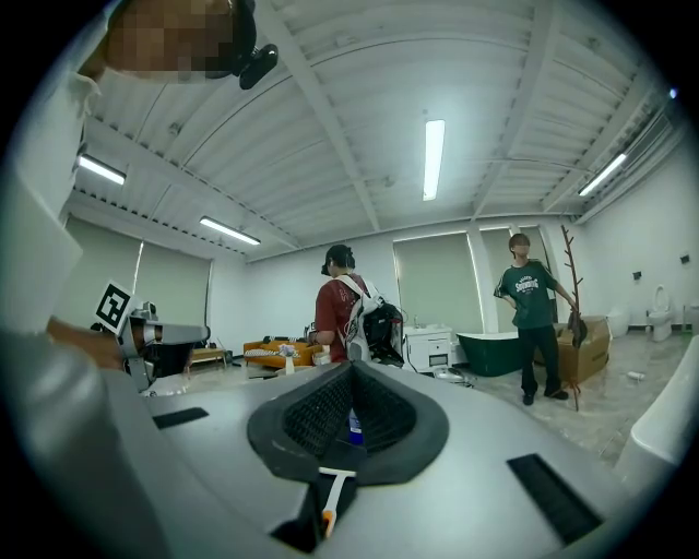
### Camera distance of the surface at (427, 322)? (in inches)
116.0

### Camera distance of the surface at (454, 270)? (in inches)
115.4

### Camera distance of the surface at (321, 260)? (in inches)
145.4

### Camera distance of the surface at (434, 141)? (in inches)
45.2

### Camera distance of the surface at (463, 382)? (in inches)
69.8

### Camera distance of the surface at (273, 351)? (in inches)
125.0

